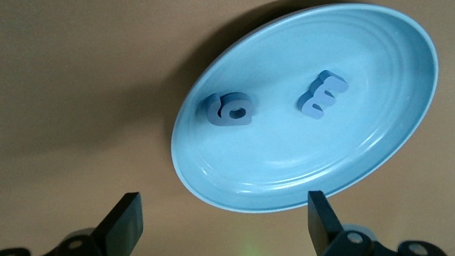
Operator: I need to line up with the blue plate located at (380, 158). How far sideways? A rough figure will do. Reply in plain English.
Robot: My estimate is 13 cm to the right.
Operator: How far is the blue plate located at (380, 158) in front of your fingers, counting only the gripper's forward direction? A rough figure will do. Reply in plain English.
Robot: 9 cm in the pointing direction.
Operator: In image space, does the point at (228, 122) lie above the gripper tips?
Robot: Yes.
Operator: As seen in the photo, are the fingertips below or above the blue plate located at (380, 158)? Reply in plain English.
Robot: In the photo, the fingertips are below the blue plate located at (380, 158).
